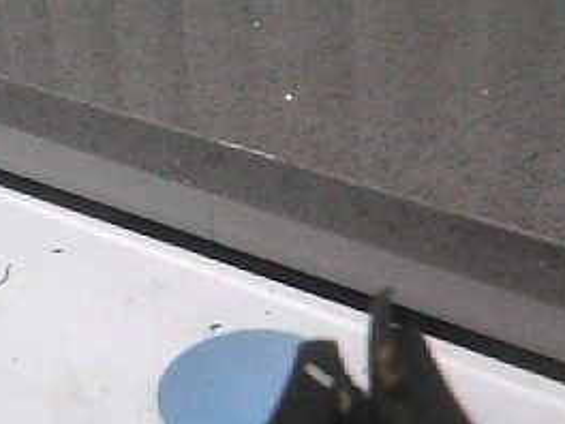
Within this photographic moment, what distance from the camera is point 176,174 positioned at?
0.710m

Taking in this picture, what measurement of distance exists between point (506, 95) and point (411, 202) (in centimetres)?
16.1

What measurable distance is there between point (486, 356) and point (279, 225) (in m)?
0.156

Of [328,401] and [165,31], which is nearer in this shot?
[328,401]

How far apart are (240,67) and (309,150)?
0.142 metres

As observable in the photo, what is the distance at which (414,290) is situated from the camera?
0.645 meters

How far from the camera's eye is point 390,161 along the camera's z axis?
645 mm

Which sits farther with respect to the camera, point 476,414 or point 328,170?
point 328,170

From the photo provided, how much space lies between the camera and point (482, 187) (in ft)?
2.012

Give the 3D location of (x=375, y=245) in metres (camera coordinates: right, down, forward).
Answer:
(0.057, 0.020, 0.640)

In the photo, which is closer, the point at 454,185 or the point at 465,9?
the point at 454,185

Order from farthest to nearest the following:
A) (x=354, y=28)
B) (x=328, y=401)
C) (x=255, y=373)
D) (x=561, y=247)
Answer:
(x=354, y=28) → (x=561, y=247) → (x=255, y=373) → (x=328, y=401)

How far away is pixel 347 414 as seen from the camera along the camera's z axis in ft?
0.313

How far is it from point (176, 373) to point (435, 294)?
0.236 metres

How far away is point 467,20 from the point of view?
0.846 metres

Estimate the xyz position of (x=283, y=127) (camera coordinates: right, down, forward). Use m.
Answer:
(0.001, -0.055, 0.690)

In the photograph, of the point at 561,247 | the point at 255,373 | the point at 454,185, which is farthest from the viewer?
the point at 454,185

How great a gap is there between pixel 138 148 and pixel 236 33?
16.3 centimetres

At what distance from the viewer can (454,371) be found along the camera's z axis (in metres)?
0.621

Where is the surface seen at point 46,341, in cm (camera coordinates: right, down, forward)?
(-14.3, 7.8, 66.0)

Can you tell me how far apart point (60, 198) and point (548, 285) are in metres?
0.392

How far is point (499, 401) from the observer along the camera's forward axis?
1.962 ft

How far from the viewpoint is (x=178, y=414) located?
43.4cm
